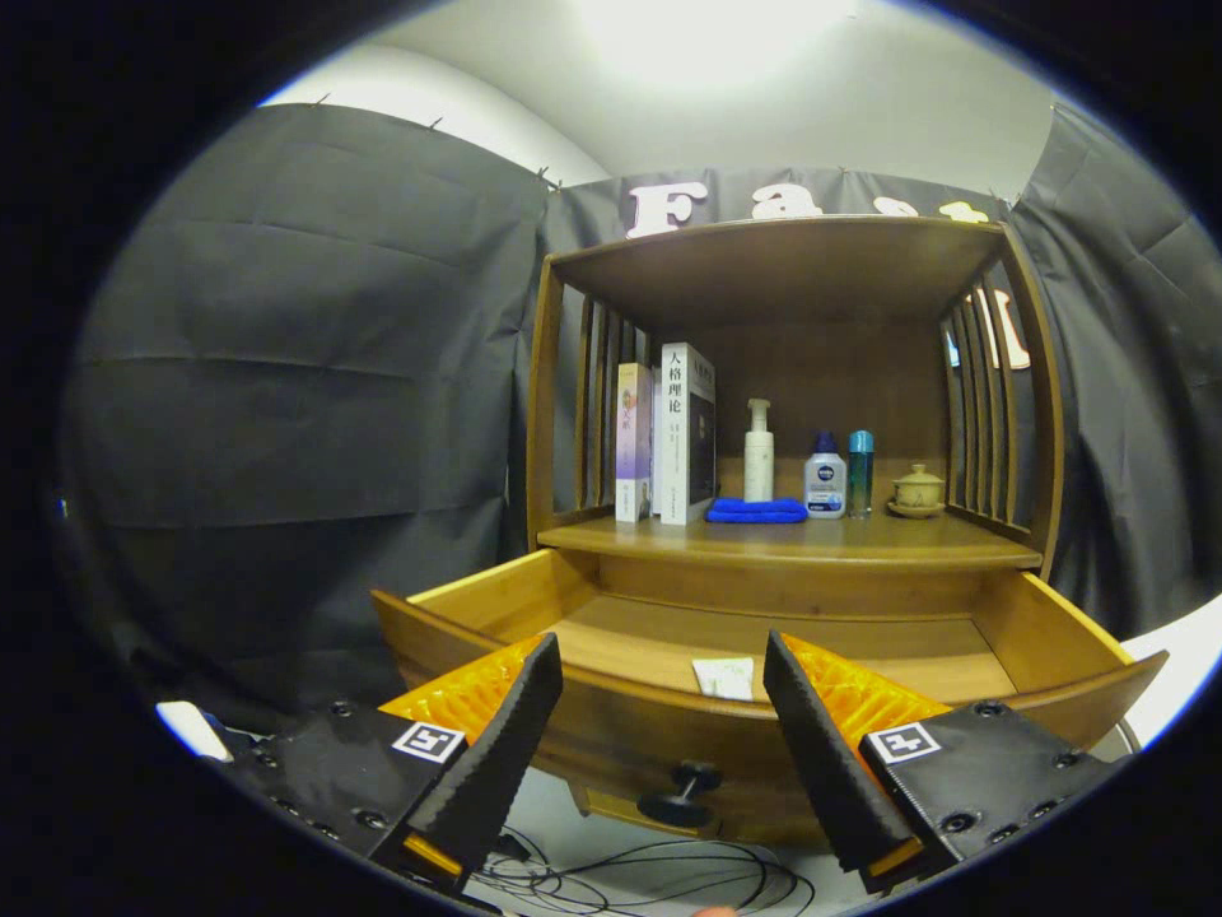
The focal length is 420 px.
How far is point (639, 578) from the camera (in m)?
0.492
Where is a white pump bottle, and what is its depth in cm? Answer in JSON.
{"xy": [758, 452], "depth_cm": 58.0}
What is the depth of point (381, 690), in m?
0.625
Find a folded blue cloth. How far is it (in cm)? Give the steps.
Position in the image: (755, 511)
Edge pixels: (708, 511), (807, 511)
Apparent span = 807 - 708 = 99 px
True span ≈ 12.8 cm
Distance = focal length * true span / apparent span = 420 * 12.8 / 99 = 54.3 cm
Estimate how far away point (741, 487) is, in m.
0.682
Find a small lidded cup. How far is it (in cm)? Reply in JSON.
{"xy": [918, 489], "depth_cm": 49.4}
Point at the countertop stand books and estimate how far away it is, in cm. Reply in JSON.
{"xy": [670, 436], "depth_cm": 52.0}
